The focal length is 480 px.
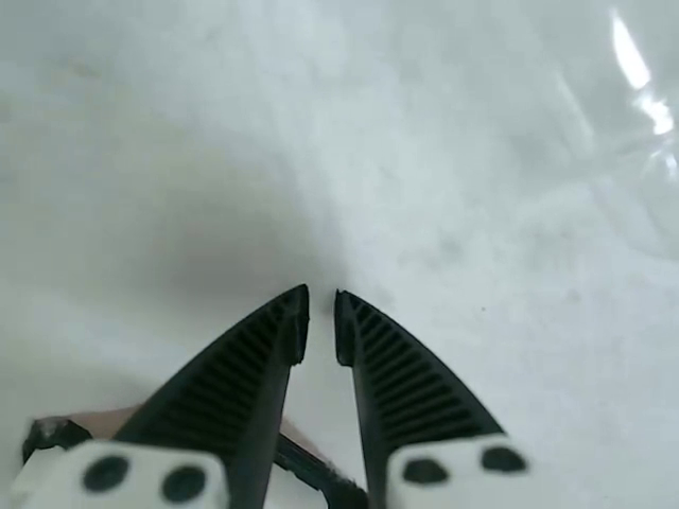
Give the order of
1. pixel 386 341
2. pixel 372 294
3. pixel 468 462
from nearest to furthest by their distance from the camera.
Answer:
pixel 468 462 < pixel 386 341 < pixel 372 294

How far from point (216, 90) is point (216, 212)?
3.5cm

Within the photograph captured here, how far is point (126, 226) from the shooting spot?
0.481 feet

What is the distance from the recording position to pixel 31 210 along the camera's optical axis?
0.479 feet

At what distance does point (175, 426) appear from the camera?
0.279 ft

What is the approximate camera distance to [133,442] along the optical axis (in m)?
0.080

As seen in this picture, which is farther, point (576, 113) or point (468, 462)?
point (576, 113)

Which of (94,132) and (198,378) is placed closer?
(198,378)

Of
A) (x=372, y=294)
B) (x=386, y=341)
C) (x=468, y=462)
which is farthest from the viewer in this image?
(x=372, y=294)

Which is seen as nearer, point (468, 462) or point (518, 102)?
point (468, 462)

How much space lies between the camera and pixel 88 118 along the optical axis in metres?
0.134

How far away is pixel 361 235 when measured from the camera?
0.479 ft

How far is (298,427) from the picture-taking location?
175mm

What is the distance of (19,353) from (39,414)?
0.087 feet

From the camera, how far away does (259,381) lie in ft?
0.323

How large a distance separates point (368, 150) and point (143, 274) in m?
0.081

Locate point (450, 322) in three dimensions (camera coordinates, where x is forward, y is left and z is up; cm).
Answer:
(15.8, -3.3, -2.2)

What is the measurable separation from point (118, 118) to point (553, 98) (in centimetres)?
12.0

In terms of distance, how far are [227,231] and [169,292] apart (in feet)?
0.097

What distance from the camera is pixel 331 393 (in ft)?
0.555

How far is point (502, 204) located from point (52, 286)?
0.145 m

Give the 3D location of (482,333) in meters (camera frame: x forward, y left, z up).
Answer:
(0.159, -0.044, -0.026)

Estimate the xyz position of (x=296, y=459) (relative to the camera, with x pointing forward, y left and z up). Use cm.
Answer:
(17.1, 1.9, -7.3)
